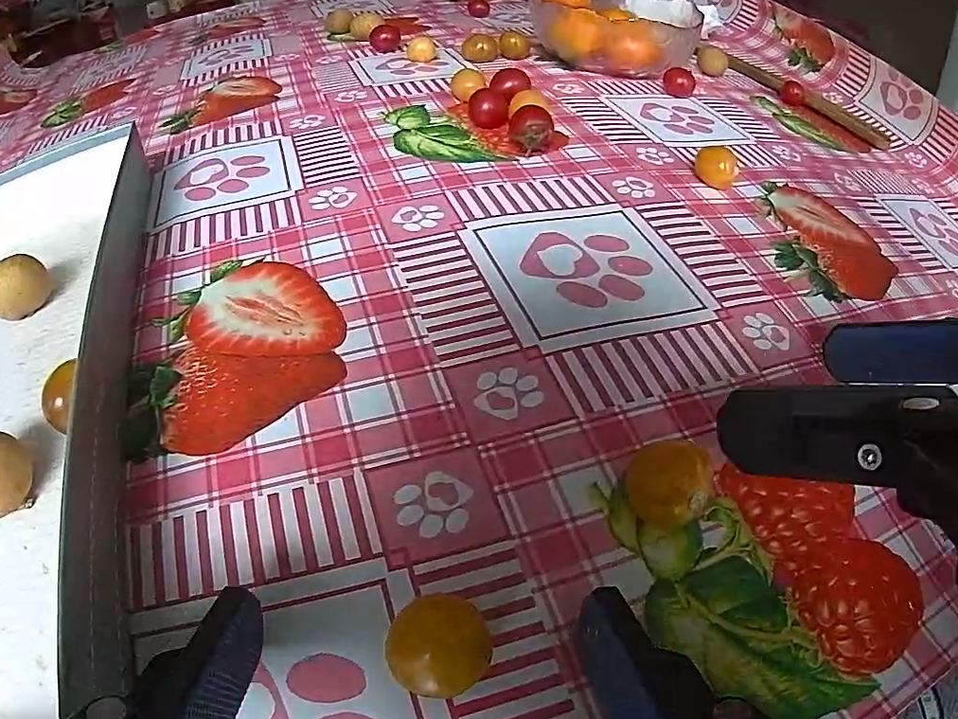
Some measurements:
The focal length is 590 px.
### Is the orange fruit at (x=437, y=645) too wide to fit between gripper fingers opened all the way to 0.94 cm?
Yes.

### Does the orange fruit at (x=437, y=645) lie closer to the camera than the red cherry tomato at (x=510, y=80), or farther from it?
Closer.

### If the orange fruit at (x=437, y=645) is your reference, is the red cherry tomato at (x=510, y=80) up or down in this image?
Up.

